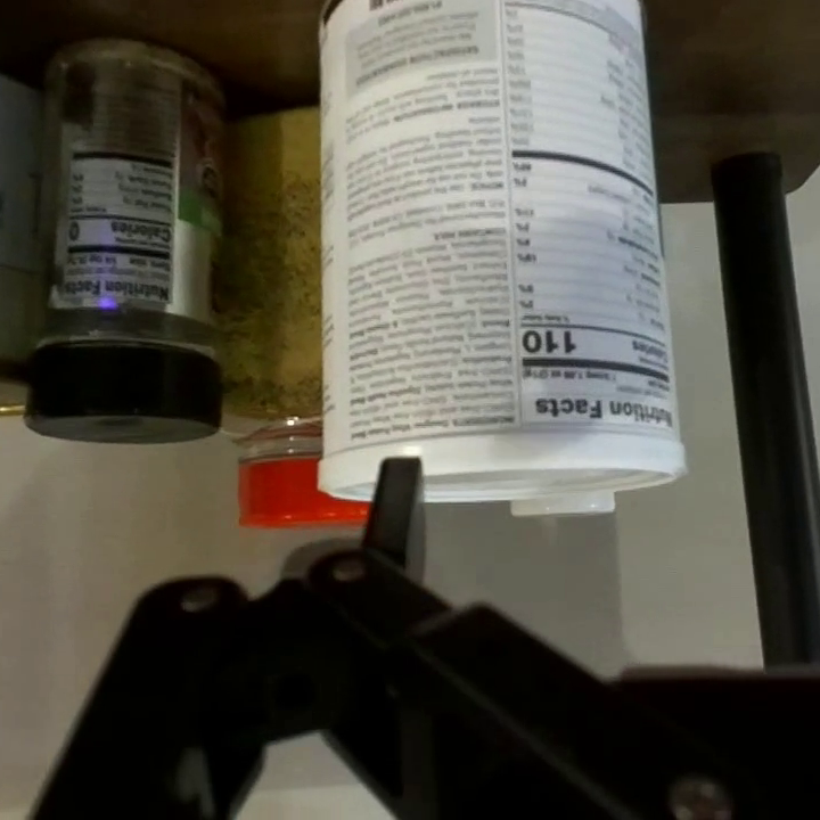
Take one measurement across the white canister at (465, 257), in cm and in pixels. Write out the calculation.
Real span ≈ 9.3 cm
Opposite edges: (321, 257), (664, 257)
Apparent span = 664 - 321 = 343 px
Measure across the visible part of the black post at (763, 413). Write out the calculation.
Real span ≈ 2.8 cm
Opposite edges: (736, 417), (809, 407)
Apparent span = √((809 - 736)² + (417 - 407)²) = 74 px
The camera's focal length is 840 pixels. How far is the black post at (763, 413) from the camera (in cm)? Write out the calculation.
Depth = focal length · real span / apparent span = 840 · 2.8 / 74 = 31.8 cm
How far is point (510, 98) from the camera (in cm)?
21.1
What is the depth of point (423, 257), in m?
0.206
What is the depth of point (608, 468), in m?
0.202
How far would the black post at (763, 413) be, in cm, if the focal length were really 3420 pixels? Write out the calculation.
Depth = focal length · real span / apparent span = 3420 · 2.8 / 74 = 129.4 cm
